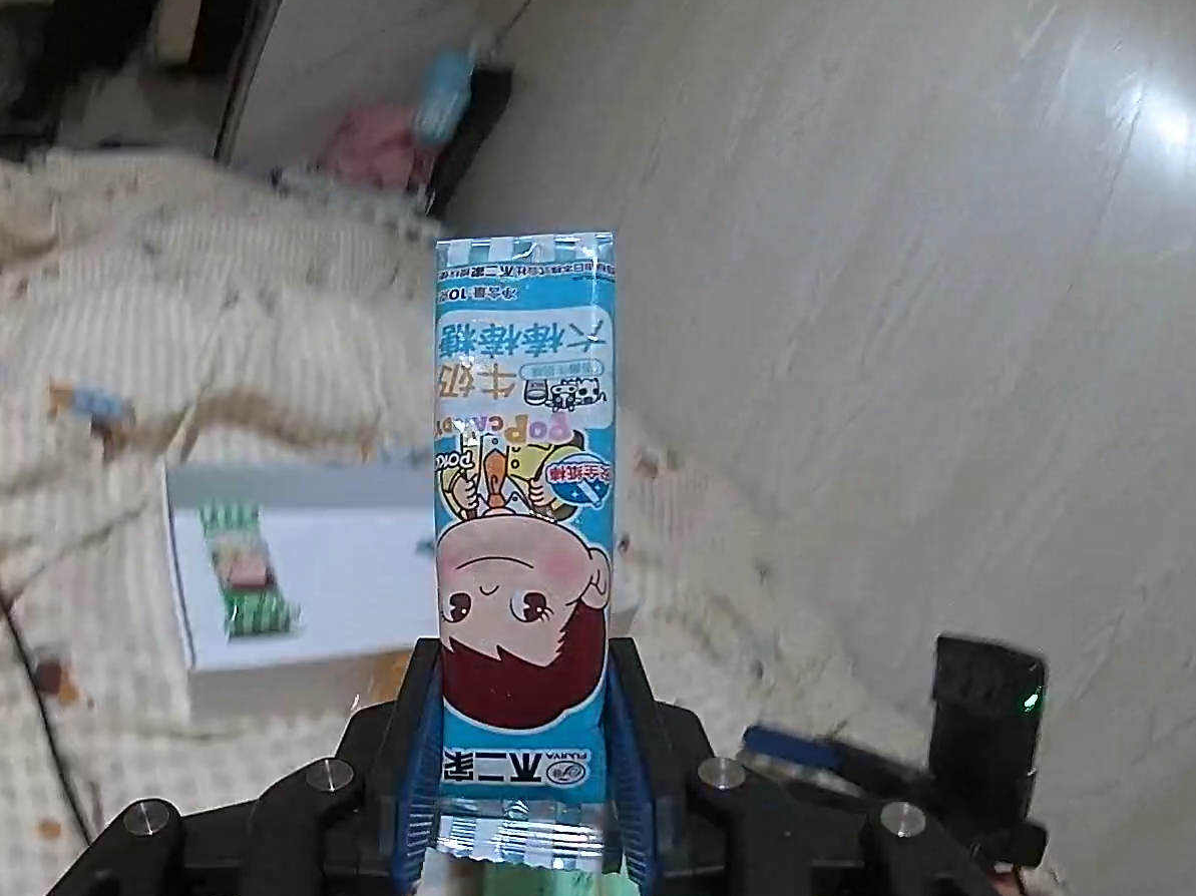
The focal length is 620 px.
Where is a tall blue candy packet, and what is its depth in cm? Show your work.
Pixel: (523, 306)
Endpoints: (436, 518), (613, 518)
Span in pixels = 613 - 436 = 177 px
Physical span ≈ 3.2 cm
Distance from the camera = focal length * physical span / span in pixels = 620 * 3.2 / 177 = 11.2 cm
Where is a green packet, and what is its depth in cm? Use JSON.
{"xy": [256, 604], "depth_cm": 31.2}
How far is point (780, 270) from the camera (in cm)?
80.9
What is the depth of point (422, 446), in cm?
53.1
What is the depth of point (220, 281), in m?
0.681
